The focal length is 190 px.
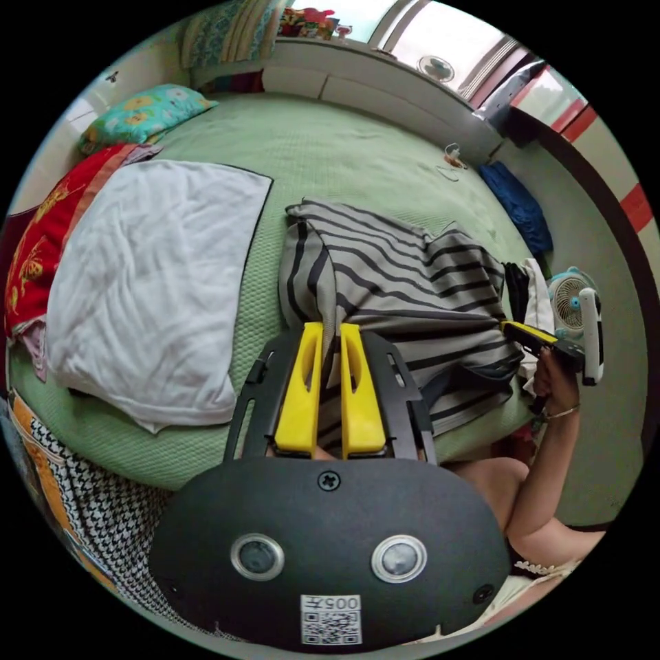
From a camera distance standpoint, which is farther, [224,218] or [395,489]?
[224,218]

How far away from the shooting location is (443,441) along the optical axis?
0.819ft

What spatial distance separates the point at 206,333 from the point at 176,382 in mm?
63

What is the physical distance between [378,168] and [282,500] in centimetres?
61.8

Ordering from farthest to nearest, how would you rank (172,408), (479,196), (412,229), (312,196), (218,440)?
(479,196), (412,229), (312,196), (218,440), (172,408)

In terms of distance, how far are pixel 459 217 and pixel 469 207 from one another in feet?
0.56

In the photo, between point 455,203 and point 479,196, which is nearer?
point 455,203

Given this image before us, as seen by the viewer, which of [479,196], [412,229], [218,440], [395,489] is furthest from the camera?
[479,196]

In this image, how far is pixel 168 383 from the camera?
154 millimetres

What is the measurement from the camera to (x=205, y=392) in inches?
6.71

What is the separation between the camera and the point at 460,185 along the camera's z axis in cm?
57.1

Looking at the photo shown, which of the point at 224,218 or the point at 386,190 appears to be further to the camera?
the point at 386,190

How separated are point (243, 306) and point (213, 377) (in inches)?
3.53

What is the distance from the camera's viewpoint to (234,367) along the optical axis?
20.4 cm

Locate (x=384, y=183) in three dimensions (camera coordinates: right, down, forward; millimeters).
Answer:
(126, -357, 369)

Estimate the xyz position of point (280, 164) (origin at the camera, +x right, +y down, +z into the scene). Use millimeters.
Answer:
(-106, -345, 295)

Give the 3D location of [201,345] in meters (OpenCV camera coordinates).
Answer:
(-0.134, 0.012, 0.171)

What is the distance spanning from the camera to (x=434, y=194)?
1.433 feet

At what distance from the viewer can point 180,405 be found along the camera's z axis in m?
0.16

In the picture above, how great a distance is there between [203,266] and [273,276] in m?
0.09

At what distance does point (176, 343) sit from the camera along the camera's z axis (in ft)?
0.51

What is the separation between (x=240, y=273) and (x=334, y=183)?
0.893 ft

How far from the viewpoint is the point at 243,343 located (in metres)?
0.21
